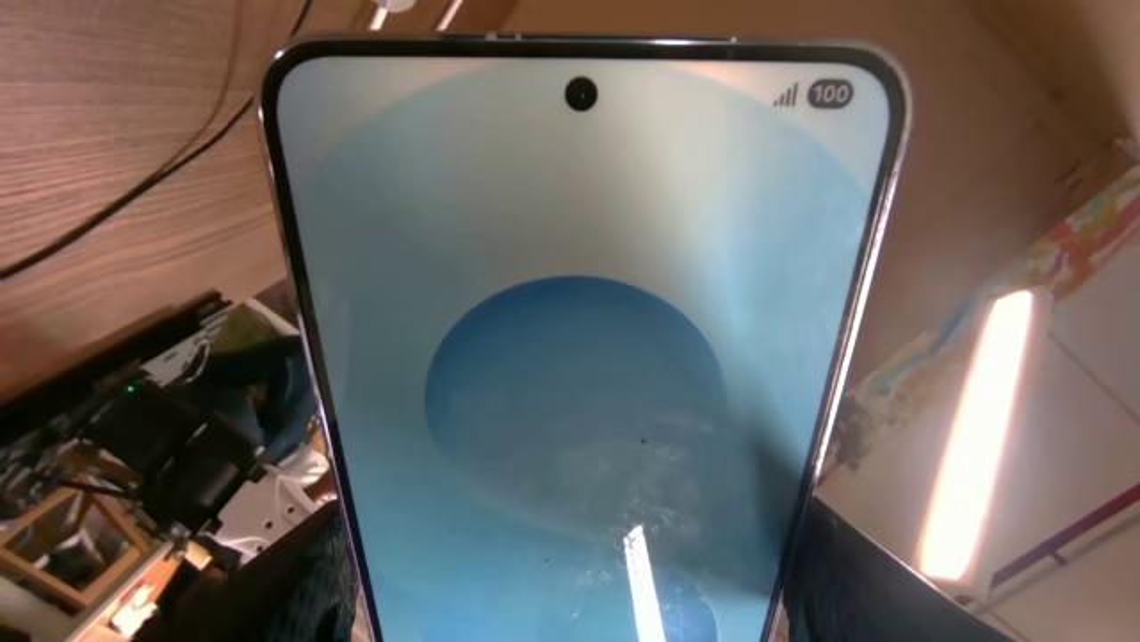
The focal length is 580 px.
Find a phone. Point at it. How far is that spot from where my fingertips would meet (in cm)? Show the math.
Where the fingertips would meet: pixel (565, 527), depth ~ 9.5 cm
Phone: pixel (583, 211), depth ~ 7.4 cm
Ahead = object depth - fingertip depth = 7.4 - 9.5 = -2.1 cm
Right of the fingertips ~ 0.3 cm
Down from the fingertips ~ -4.8 cm
Distance = sqrt(ahead**2 + right**2 + down**2) = sqrt((-2.1)**2 + 0.3**2 + (-4.8)**2) = 5.2 cm
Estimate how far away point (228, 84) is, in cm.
36.6
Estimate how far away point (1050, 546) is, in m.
1.846
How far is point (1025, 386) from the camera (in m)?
1.913
